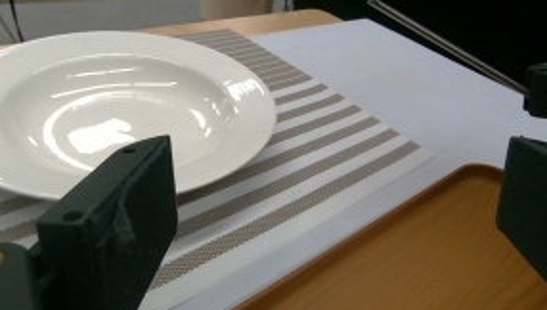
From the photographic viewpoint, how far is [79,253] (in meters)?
0.065

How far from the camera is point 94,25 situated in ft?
7.227

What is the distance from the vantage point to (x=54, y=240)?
6.5cm

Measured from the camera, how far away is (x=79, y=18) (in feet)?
7.419

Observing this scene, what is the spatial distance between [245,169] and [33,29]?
2.208m

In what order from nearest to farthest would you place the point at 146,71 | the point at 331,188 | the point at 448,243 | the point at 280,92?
the point at 448,243, the point at 331,188, the point at 146,71, the point at 280,92

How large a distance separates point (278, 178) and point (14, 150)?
16.4cm

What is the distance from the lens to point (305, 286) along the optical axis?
0.737 feet

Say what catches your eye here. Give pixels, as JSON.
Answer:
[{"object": "handle", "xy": [448, 44]}]

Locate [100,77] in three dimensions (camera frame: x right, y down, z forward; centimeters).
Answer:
(-14.0, -6.3, 34.2)

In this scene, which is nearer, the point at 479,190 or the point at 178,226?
the point at 178,226

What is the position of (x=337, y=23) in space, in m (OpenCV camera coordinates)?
(0.093, -0.189, 0.593)

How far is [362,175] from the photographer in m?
0.318

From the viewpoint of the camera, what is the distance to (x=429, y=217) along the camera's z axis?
284 millimetres

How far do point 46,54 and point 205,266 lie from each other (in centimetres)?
21.8

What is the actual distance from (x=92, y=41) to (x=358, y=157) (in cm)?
24.1

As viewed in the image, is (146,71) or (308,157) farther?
(146,71)

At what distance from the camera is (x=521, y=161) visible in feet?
0.310
